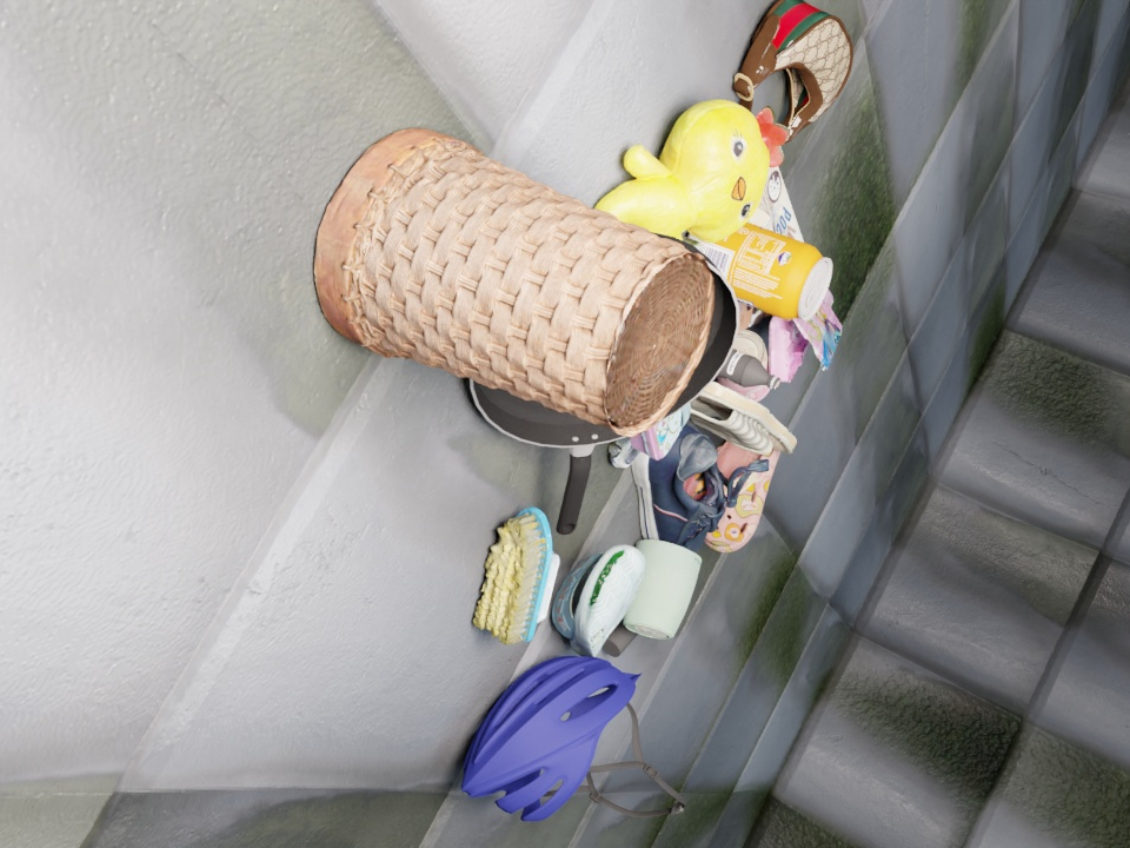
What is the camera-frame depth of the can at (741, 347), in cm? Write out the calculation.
Edges: (761, 336), (738, 393)
Actual size across the view: about 7.5 cm
Size in pixels = sqrt((761 - 738)^2 + (393 - 336)^2) = 61 px
Focal length: about 1080 px
Distance from the camera = focal length * actual size / size in pixels = 1080 * 7.5 / 61 = 132.8 cm
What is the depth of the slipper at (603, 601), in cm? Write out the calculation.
Edges: (632, 545), (565, 640)
Actual size across the view: about 12.9 cm
Size in pixels = sqrt((632 - 565)^2 + (640 - 545)^2) = 116 px
Distance from the camera = focal length * actual size / size in pixels = 1080 * 12.9 / 116 = 120.1 cm
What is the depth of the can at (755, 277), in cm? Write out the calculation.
Edges: (695, 246), (828, 293)
Actual size across the view: about 14.5 cm
Size in pixels = sqrt((828 - 695)^2 + (293 - 246)^2) = 141 px
Distance from the camera = focal length * actual size / size in pixels = 1080 * 14.5 / 141 = 111.1 cm
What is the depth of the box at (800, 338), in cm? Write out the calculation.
Edges: (768, 352), (842, 325)
Actual size across the view: about 9.9 cm
Size in pixels = sqrt((842 - 768)^2 + (352 - 325)^2) = 79 px
Distance from the camera = focal length * actual size / size in pixels = 1080 * 9.9 / 79 = 135.3 cm
